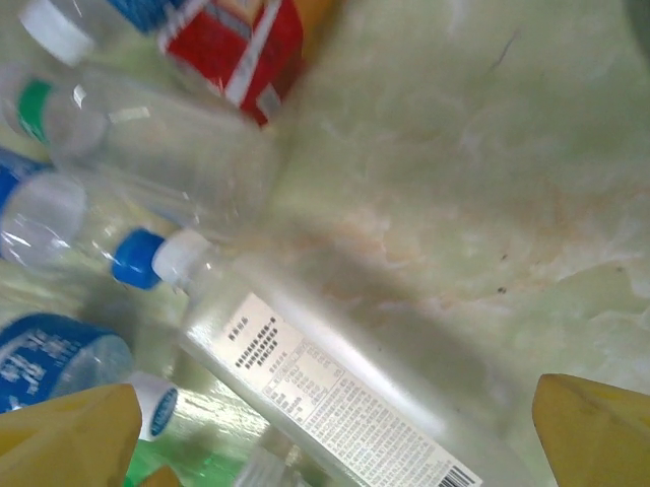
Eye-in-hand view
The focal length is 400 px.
Operator: Lateral shift needed to align the end effector with the bottle seen at column 378, row 426?
Robot: right: 2.0 cm
Operator: Tell me how to nudge the arm so it's aiming right at the red-lettered label seen at column 242, row 45.
Robot: left: 4.1 cm / up: 7.9 cm
Operator: What lateral offset separates the pale blue label seen at column 39, row 344 from the gripper's fingertips?
Robot: left: 14.5 cm
Operator: To point directly at the bottle seen at column 378, row 426, which way does the arm need to shift in the wrist camera view, upward or downward?
Robot: down
Operator: Tell me whether the jaws would still fall short of the pale blue label seen at column 39, row 344 once pushed 18 cm along their axis. Yes or no?
Robot: no
Operator: How far should the end effector advance along its axis to be level with the red-lettered label seen at column 242, row 45?
Robot: 13.0 cm
